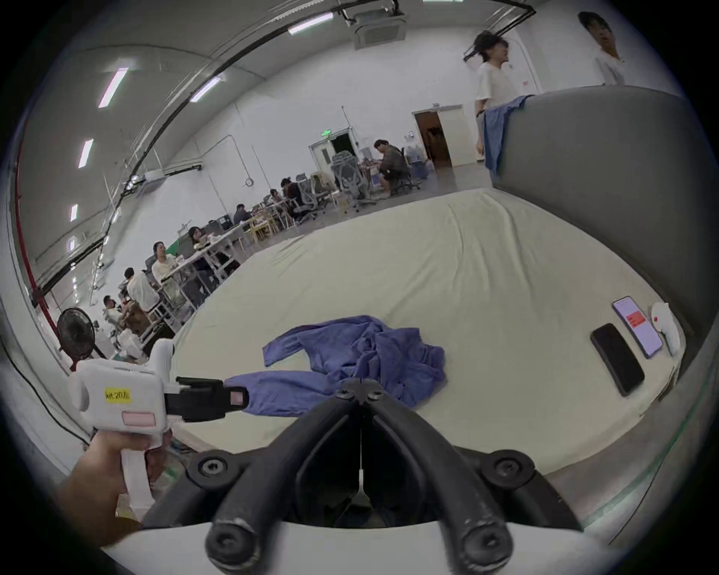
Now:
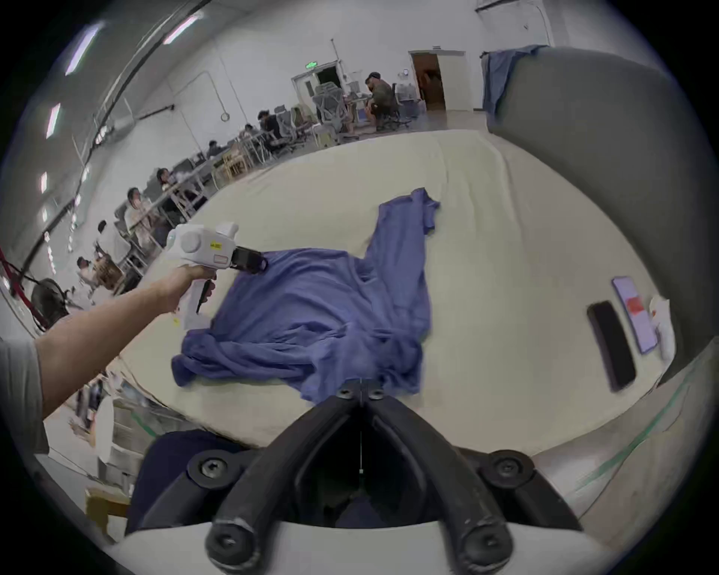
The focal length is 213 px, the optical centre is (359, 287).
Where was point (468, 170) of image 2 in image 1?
[478, 231]
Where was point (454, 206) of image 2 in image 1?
[469, 268]
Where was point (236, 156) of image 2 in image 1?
[262, 221]
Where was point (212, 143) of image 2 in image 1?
[240, 206]
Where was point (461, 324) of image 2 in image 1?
[482, 365]
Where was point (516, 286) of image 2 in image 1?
[525, 328]
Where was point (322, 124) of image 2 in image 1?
[341, 191]
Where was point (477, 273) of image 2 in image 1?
[492, 323]
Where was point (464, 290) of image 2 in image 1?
[482, 339]
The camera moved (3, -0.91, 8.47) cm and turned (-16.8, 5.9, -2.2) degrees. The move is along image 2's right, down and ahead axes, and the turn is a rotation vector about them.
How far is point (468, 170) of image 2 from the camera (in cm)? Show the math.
Match in image 1: (478, 231)
Lens distortion: too large to triangulate
Estimated depth ~ 57.0 cm
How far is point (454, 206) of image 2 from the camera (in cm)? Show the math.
Match in image 1: (469, 268)
Lens distortion: too large to triangulate
Estimated depth ~ 45.7 cm
